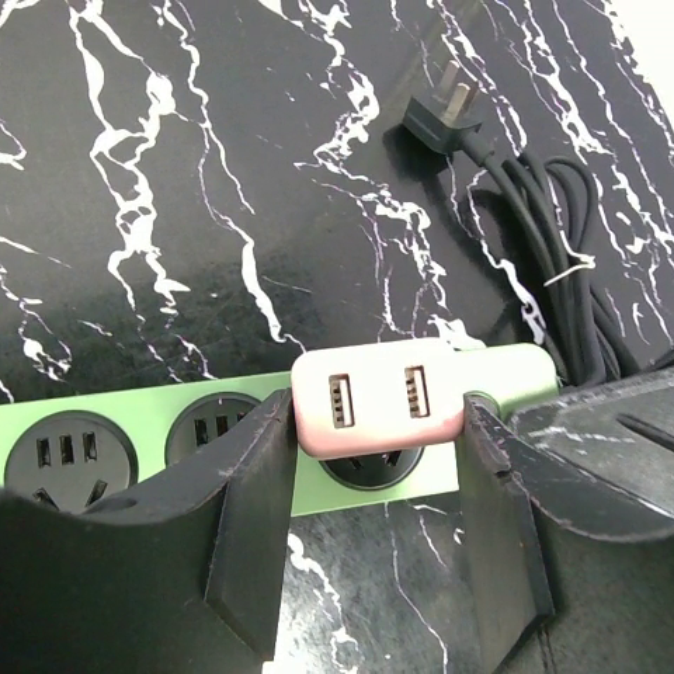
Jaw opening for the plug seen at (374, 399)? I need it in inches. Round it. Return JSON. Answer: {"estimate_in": 1}
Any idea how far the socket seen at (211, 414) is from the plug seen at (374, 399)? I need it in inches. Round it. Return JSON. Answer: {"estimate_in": 3}
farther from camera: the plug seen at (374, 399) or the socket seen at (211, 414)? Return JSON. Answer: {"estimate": "socket"}
